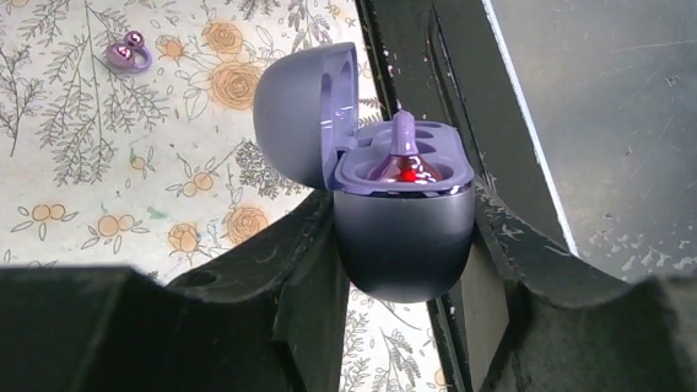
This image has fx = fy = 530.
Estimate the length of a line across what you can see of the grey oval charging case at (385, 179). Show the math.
True span: about 5.3 cm
Edge pixels: (297, 53), (456, 281)
Span in pixels = sqrt((456 - 297)^2 + (281 - 53)^2) = 278 px
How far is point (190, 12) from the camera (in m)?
0.40
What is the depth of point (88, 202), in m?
0.32
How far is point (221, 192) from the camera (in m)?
0.35
